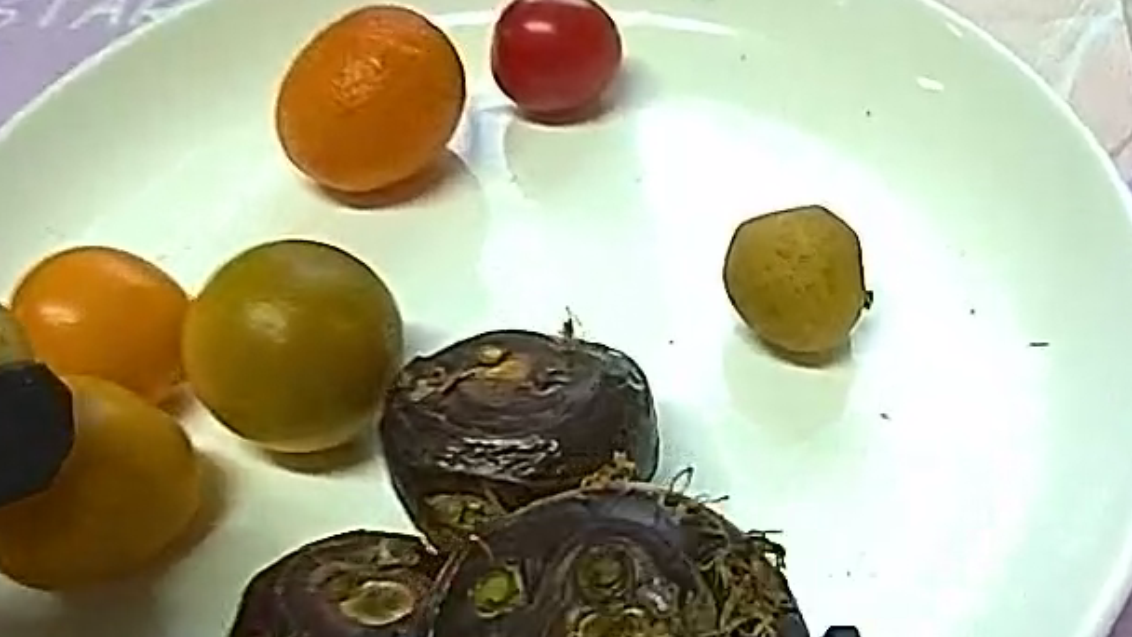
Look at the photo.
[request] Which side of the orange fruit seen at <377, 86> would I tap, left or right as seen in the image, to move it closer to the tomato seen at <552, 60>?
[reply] Left
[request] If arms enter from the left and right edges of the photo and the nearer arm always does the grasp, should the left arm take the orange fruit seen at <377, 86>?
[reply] Yes
